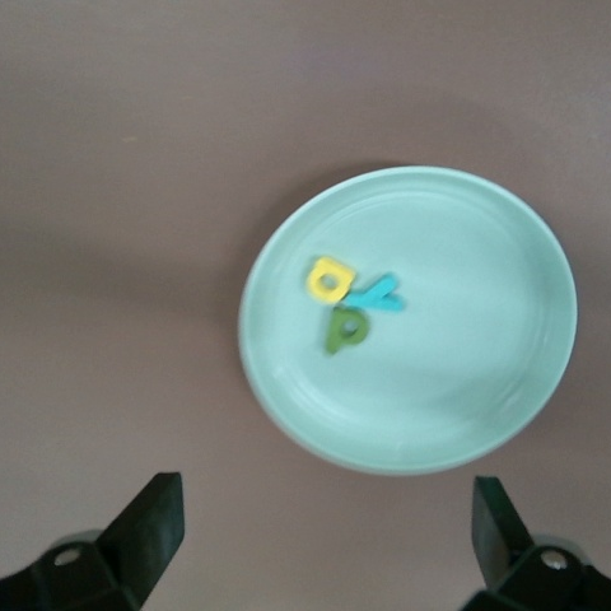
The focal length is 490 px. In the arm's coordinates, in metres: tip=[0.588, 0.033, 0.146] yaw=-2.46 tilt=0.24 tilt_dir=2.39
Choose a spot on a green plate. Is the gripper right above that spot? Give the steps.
Green plate: at (447, 374)
Where the gripper would land: (336, 318)
Error right in the picture ≈ 0.073 m
Error up in the picture ≈ -0.044 m
Picture right, in the arm's axes = (cos(yaw), sin(yaw)) = (cos(-2.46), sin(-2.46)) = (-0.777, -0.630)
Picture up, in the arm's axes = (-sin(yaw), cos(yaw)) = (0.630, -0.777)
Move = error right × picture right + error up × picture up = 0.073 × (-0.777, -0.630) + (-0.044) × (0.630, -0.777) = (-0.084, -0.012) m
Goal = tip + move = (0.588, 0.033) + (-0.084, -0.012) = (0.504, 0.021) m
Distance to move = √((-0.084)² + (-0.012)²) = 0.085 m
Lined up (within 0.02 m)? 0.085 ≥ 0.02, so no
